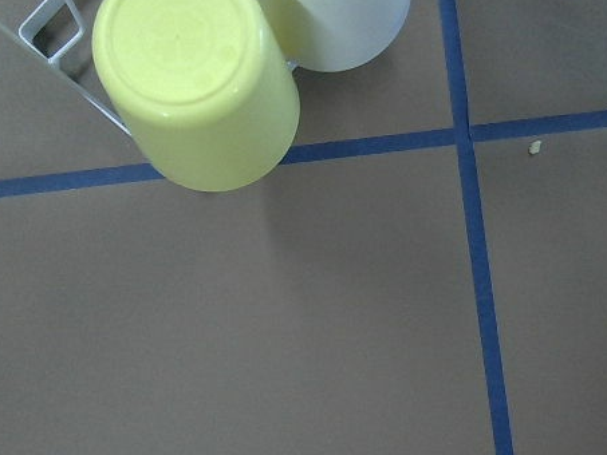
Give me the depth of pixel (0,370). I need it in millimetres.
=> About 355 millimetres.
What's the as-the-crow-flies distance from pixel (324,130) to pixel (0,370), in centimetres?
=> 22.8 centimetres
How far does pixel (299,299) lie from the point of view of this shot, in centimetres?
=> Roughly 35.1 centimetres from the viewpoint.
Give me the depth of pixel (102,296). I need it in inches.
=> About 14.0 inches.
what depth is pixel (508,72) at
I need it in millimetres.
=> Estimated at 357 millimetres.
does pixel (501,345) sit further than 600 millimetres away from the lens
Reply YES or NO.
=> NO
